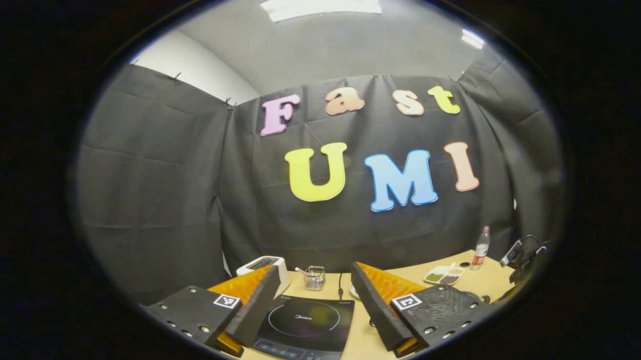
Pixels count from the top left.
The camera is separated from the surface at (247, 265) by 55 centimeters.
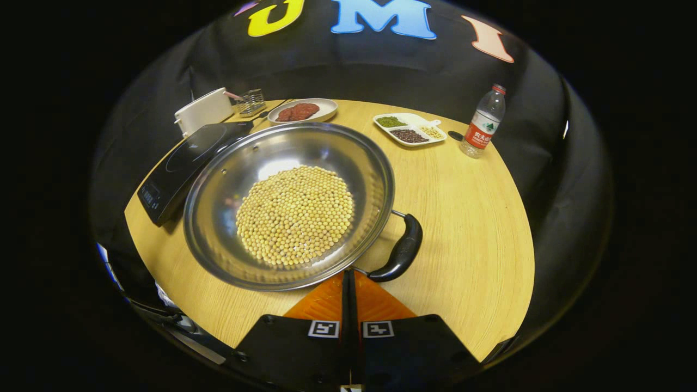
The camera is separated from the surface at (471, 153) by 33 centimeters.
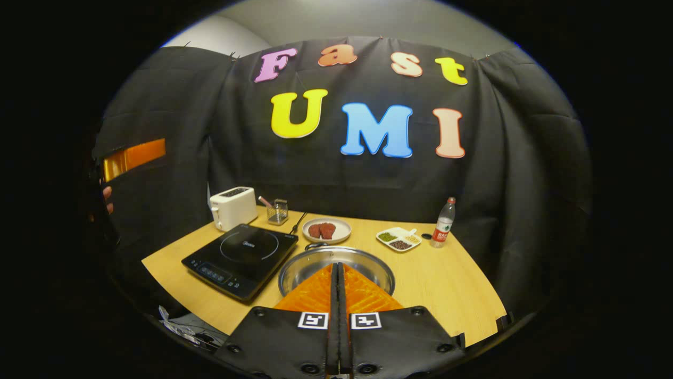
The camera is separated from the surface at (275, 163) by 91 centimeters.
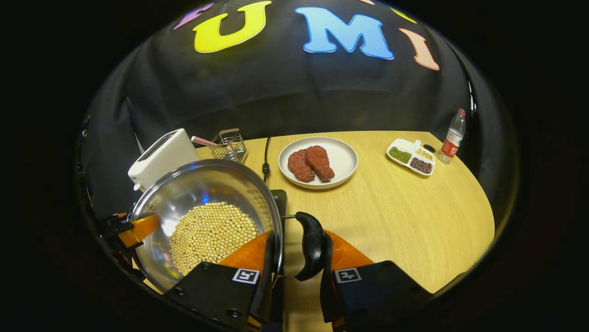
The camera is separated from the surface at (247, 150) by 48 centimeters.
